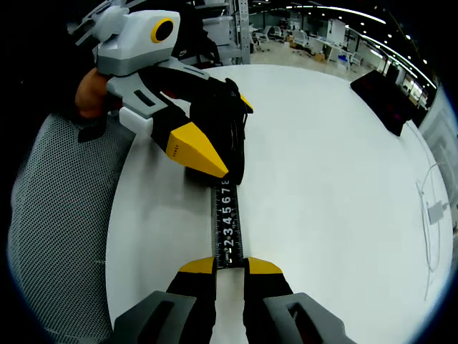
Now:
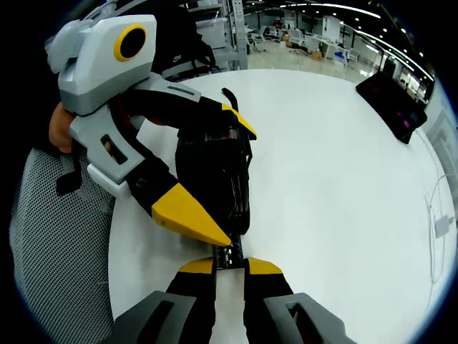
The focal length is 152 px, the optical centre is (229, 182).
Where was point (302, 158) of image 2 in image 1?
[293, 131]
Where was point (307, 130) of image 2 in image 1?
[299, 112]
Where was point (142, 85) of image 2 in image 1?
[163, 64]
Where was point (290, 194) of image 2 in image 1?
[282, 157]
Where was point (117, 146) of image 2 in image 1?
[146, 96]
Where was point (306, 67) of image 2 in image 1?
[308, 67]
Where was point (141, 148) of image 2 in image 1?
[165, 99]
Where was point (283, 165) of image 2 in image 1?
[277, 136]
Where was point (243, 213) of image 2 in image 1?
[239, 155]
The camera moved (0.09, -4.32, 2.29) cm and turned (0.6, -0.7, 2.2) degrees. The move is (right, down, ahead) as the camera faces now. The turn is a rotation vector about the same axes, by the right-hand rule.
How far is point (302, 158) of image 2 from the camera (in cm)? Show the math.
In image 1: (293, 131)
Lens distortion: too large to triangulate
Depth ~ 17.1 cm
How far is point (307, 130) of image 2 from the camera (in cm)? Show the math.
In image 1: (299, 112)
Lens distortion: too large to triangulate
Depth ~ 19.3 cm
